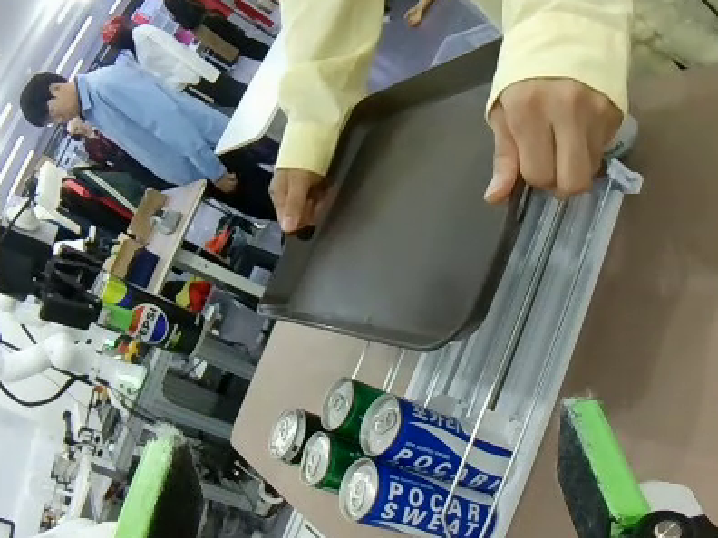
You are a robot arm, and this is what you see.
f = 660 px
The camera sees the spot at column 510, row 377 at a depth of 61 cm.
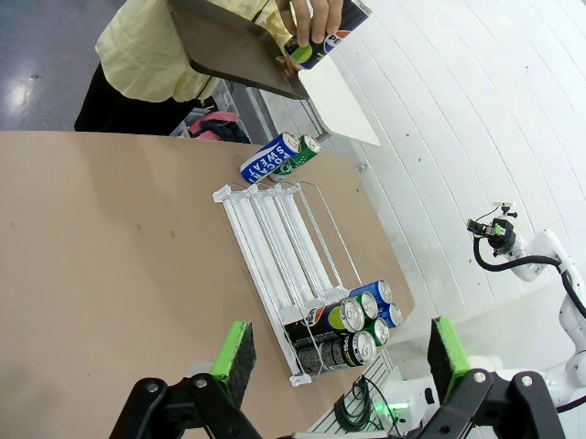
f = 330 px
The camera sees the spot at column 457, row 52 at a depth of 164 cm.
